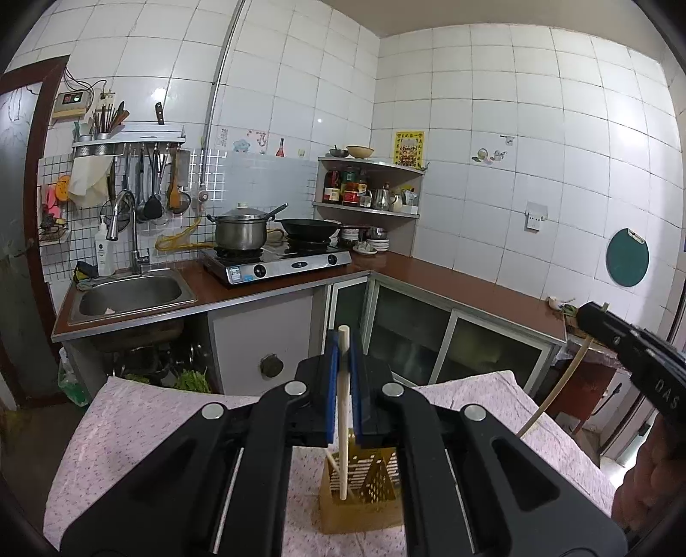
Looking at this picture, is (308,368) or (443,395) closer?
(308,368)

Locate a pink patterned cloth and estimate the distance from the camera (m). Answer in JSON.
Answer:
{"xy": [141, 428], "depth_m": 0.317}

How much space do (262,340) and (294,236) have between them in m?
0.567

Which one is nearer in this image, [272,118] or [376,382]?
[376,382]

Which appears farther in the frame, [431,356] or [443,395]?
[431,356]

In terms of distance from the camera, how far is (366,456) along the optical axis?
27.6 cm

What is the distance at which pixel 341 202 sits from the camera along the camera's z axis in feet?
5.913

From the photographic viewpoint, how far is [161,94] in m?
0.856

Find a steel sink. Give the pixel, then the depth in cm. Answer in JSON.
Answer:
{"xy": [129, 294], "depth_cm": 78.7}

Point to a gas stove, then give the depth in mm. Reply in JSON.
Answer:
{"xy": [279, 262], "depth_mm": 1130}

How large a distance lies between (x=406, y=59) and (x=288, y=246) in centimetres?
185.4

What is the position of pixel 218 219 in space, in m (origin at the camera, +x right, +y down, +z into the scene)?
(-0.531, -0.235, 1.032)

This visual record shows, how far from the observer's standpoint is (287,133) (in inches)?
58.61

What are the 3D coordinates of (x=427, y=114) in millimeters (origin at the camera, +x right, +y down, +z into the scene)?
(631, -1192, 1644)

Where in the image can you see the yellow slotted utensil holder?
(372, 501)

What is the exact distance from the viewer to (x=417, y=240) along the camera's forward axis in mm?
1897

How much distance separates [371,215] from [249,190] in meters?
0.969

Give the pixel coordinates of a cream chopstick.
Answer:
(344, 432)

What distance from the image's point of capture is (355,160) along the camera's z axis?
162.8 centimetres

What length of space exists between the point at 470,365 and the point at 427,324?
0.321 meters

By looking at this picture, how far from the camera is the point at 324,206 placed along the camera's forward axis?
1.790 meters

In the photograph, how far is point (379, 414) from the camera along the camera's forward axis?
72mm
